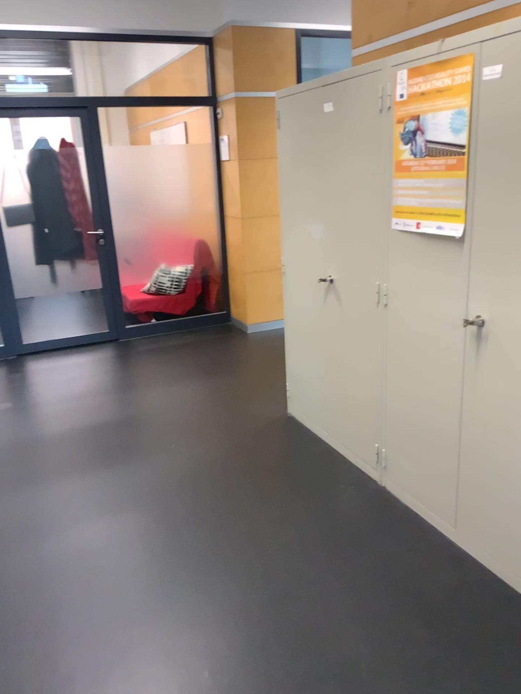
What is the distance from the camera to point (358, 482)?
9.24 feet

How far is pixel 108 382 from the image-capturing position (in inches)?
170

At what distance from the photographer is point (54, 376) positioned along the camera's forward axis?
4523 millimetres

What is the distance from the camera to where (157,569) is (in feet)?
7.43

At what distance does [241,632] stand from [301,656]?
0.22m

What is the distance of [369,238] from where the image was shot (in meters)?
2.53

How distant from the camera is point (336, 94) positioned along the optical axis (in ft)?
8.40

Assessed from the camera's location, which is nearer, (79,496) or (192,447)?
(79,496)

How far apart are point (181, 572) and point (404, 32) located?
271 cm

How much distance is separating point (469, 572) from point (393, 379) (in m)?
0.83

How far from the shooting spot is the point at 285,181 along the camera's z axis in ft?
10.1

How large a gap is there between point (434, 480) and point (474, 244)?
1009mm

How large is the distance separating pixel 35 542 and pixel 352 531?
137cm

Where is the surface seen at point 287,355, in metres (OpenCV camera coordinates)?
(0.17, 0.10, 3.43)

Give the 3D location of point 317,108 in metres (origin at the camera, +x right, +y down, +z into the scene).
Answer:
(0.28, -1.10, 2.72)

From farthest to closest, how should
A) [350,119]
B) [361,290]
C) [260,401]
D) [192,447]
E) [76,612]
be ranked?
1. [260,401]
2. [192,447]
3. [361,290]
4. [350,119]
5. [76,612]

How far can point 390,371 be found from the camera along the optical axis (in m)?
2.55

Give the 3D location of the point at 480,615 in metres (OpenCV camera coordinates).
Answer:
(0.76, 0.95, 1.96)

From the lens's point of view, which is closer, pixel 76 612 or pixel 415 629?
pixel 415 629

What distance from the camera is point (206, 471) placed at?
299 cm

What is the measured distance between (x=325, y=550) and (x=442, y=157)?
159cm

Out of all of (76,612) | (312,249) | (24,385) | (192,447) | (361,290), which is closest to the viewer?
(76,612)

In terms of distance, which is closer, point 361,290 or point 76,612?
point 76,612
